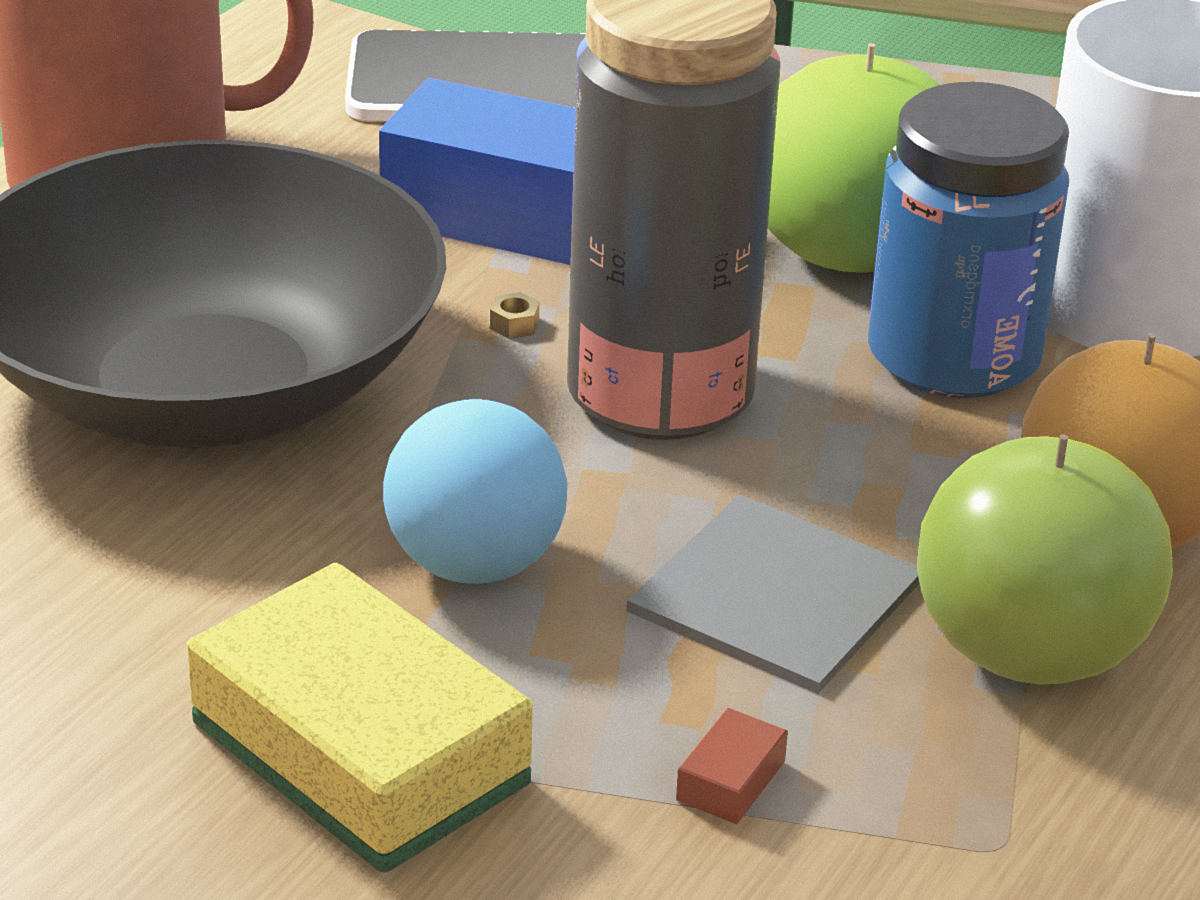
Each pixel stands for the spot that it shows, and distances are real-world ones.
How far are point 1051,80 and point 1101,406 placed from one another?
33.7 cm

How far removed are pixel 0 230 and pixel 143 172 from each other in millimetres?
61

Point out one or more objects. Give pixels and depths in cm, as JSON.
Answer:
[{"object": "block", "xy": [731, 765], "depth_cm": 74.8}, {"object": "jar", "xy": [670, 211], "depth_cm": 84.1}]

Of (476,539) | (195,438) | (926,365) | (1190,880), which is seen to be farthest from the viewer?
(926,365)

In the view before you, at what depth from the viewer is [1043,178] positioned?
87.9 centimetres

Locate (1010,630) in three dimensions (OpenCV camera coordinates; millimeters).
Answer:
(118, 52, 766)

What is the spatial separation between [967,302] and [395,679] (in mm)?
261

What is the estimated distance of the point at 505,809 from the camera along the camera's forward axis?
2.460 feet

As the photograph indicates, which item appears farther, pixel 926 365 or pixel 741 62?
pixel 926 365

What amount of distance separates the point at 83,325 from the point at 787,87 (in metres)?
0.265

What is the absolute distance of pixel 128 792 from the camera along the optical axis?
0.750 meters

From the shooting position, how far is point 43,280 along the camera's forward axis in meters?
0.929

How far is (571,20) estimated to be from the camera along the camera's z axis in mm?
3238

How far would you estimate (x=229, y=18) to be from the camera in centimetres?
114.6

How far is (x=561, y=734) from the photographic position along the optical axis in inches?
30.55

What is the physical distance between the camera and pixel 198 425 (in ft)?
2.757

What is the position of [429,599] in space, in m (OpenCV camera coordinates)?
(-0.053, 0.046, 0.825)

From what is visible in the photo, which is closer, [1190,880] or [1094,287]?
[1190,880]
